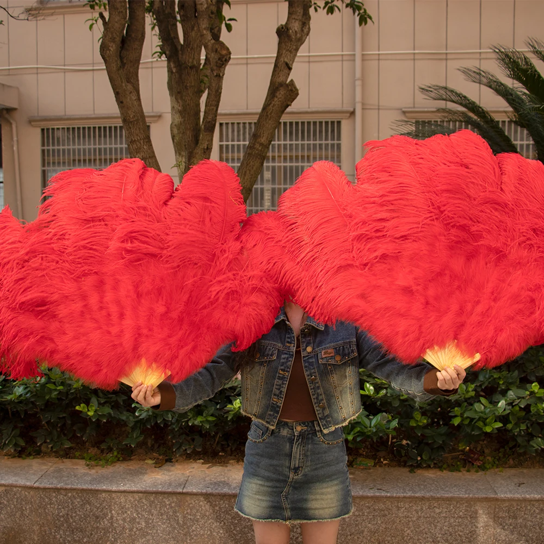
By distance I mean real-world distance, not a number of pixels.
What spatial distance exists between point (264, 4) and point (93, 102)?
331 centimetres

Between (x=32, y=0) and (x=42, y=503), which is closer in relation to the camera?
(x=42, y=503)

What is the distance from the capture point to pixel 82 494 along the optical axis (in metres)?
3.25

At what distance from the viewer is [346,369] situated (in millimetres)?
2131

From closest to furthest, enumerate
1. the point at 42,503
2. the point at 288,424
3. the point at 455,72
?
the point at 288,424, the point at 42,503, the point at 455,72

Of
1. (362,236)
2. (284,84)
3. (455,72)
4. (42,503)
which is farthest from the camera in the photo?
(455,72)

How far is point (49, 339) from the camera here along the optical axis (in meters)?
1.78

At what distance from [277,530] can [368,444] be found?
1.60 metres

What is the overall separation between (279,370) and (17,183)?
31.3ft

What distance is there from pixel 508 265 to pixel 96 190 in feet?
4.12

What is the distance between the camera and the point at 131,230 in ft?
5.67

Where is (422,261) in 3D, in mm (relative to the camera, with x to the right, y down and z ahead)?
(431, -30, 1661)

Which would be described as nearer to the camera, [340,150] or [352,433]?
[352,433]

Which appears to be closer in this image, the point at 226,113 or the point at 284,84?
the point at 284,84

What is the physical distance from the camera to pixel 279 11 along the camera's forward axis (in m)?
9.26

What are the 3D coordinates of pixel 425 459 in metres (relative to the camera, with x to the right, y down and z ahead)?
(0.90, 1.10, 3.43)

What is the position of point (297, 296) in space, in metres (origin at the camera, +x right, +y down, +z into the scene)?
(0.08, 0.07, 1.76)

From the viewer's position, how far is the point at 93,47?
972 centimetres

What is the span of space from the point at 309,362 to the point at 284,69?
2.95 meters

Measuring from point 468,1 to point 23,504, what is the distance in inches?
355

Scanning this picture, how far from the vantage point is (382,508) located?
3.14m

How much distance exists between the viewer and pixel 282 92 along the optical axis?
14.1ft

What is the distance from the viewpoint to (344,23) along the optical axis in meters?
9.15
